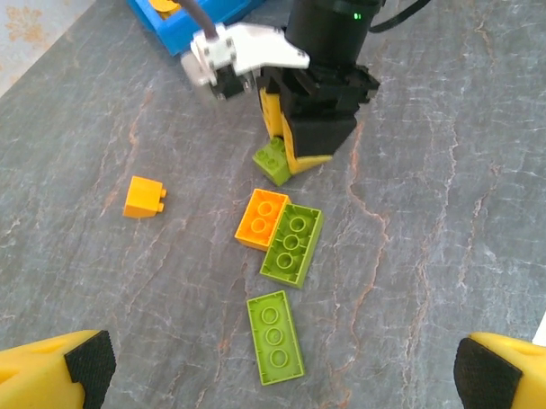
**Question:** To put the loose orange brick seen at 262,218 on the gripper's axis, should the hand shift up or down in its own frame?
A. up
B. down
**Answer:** B. down

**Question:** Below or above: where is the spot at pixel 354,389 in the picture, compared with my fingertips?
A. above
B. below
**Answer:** B. below

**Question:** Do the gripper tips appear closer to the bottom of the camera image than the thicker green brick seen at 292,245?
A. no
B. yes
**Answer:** B. yes

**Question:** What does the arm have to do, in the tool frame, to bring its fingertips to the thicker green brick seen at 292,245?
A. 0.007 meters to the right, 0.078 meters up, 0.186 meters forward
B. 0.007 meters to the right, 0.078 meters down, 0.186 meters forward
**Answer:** B. 0.007 meters to the right, 0.078 meters down, 0.186 meters forward

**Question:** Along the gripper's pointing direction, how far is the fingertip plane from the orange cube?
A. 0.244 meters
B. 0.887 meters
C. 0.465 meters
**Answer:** A. 0.244 meters

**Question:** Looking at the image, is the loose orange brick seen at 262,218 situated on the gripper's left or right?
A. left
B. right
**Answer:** A. left

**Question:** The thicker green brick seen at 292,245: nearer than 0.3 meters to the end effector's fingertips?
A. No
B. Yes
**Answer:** B. Yes

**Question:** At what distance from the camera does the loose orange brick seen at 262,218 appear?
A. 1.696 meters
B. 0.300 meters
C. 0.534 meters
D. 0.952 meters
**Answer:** B. 0.300 meters

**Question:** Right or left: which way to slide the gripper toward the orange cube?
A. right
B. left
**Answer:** B. left

